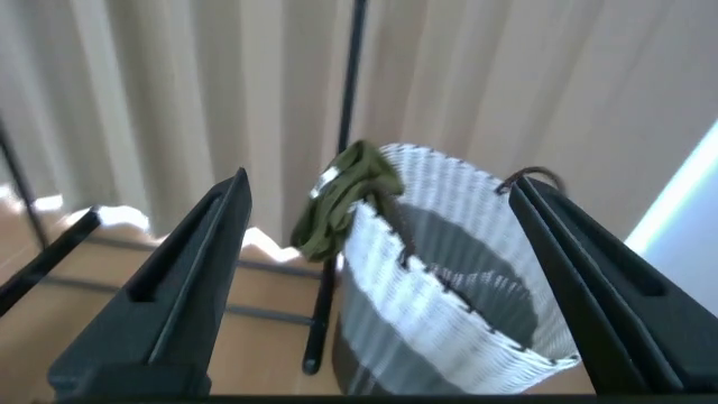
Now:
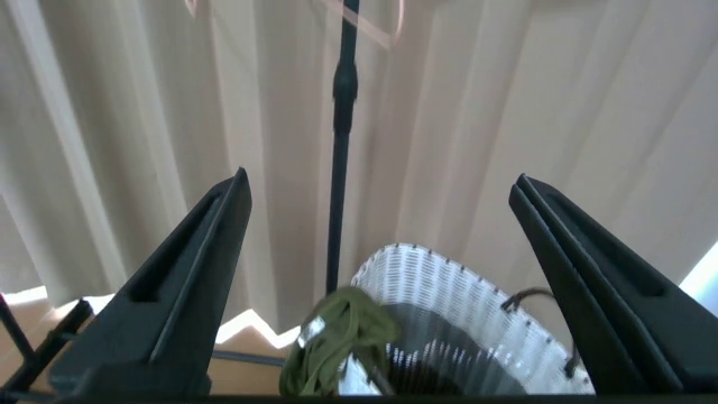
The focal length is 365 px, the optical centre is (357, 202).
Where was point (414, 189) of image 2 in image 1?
[417, 89]
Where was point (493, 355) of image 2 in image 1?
[485, 241]
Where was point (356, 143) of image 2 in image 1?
[365, 37]
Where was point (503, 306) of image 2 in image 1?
[496, 191]
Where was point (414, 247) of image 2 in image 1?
[417, 147]
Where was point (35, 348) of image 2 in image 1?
[50, 243]
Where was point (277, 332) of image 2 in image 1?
[281, 246]
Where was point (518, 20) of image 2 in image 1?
out of view
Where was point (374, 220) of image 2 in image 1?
[378, 122]
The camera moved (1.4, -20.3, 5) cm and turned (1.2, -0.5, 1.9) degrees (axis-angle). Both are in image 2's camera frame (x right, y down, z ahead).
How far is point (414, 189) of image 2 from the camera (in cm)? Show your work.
Same point in image 1: (417, 89)
Lens distortion: small
With the camera's turn undone = (417, 89) rotated by (-1.2, 0.5, -1.9) degrees = (416, 95)
Shift in y = 95 - 189 = -94 px
Pixels from centre = 95 - 202 = -107 px
Depth = (focal length * move down - pixels from centre * move ahead) / shift = (365 * (-20.3) - (-107) * 5) / (-94) = (-7409.5 - (-535)) / (-94) = -6874.5 / (-94) = 73.1 cm
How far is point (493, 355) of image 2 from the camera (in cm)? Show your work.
Same point in image 1: (485, 241)
Lens distortion: small
With the camera's turn undone = (485, 241) rotated by (-1.2, 0.5, -1.9) degrees = (490, 245)
Shift in y = 245 - 355 = -110 px
Pixels from centre = 245 - 202 = 43 px
Depth = (focal length * move down - pixels from centre * move ahead) / shift = (365 * (-20.3) - 43 * 5) / (-110) = (-7409.5 - 215) / (-110) = -7624.5 / (-110) = 69.3 cm
